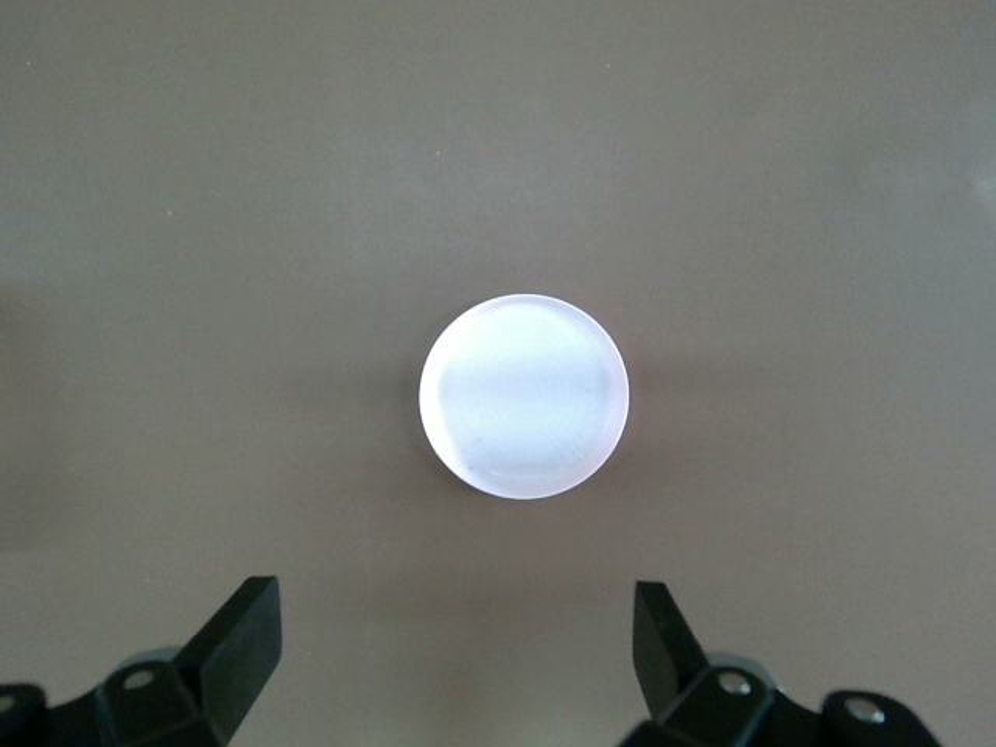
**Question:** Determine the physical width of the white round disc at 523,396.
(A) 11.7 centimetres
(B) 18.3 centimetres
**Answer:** B

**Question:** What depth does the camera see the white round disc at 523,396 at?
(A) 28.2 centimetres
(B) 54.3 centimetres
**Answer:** B

